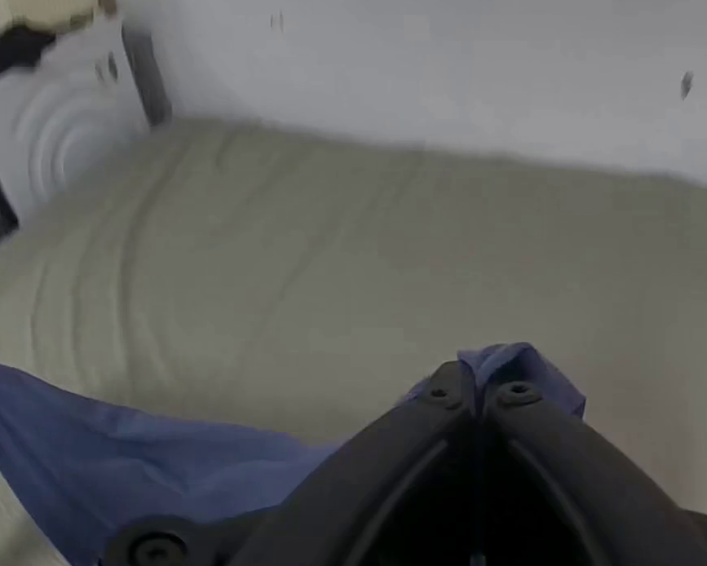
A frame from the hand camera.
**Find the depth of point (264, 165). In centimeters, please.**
104.9 centimeters.

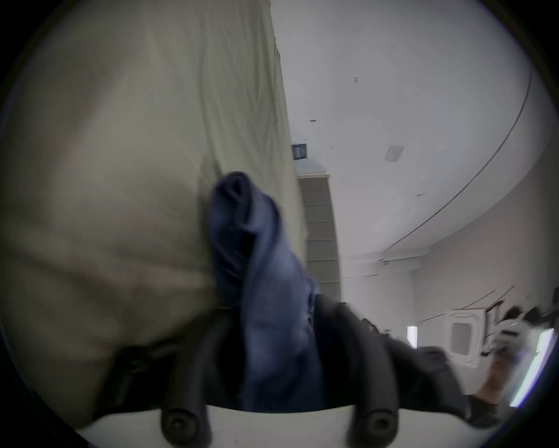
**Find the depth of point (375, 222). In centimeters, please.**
258.1 centimeters.

